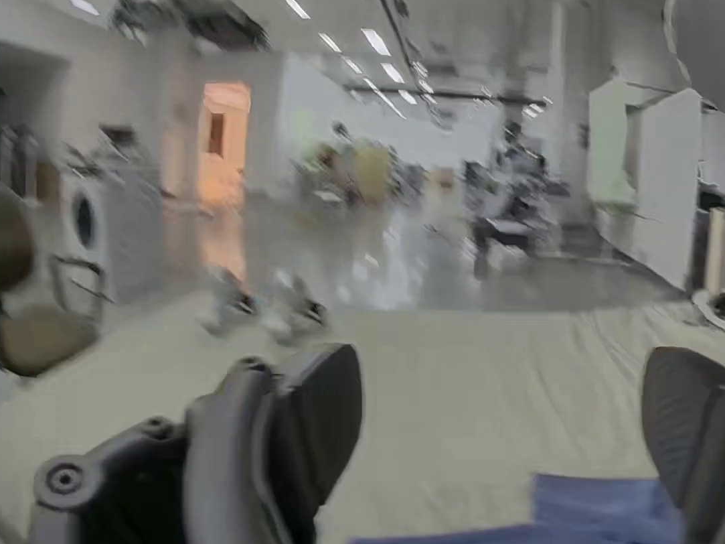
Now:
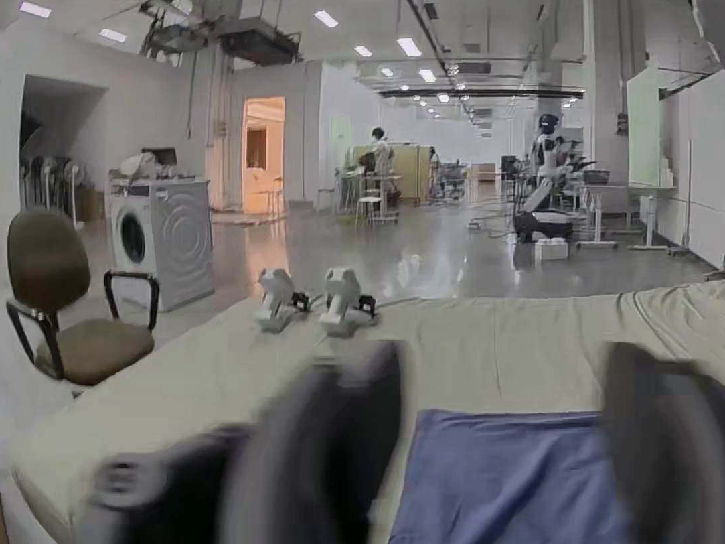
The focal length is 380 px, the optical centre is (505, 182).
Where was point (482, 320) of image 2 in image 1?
[432, 333]
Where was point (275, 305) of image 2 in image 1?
[218, 305]
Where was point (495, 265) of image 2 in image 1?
[451, 272]
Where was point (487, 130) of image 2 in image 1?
[449, 133]
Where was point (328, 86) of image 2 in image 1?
[292, 76]
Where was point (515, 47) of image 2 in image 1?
[482, 51]
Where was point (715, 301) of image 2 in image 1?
[675, 324]
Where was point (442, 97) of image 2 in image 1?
[406, 96]
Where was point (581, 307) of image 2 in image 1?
[536, 324]
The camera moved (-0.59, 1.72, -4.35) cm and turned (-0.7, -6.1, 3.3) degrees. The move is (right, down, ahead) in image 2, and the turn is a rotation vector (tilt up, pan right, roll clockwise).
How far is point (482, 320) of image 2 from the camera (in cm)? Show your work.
Match in image 1: (432, 333)
Lens distortion: too large to triangulate
Depth ≈ 110.6 cm
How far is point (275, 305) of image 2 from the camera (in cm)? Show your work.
Match in image 1: (218, 305)
Lens distortion: too large to triangulate
Depth ≈ 96.8 cm
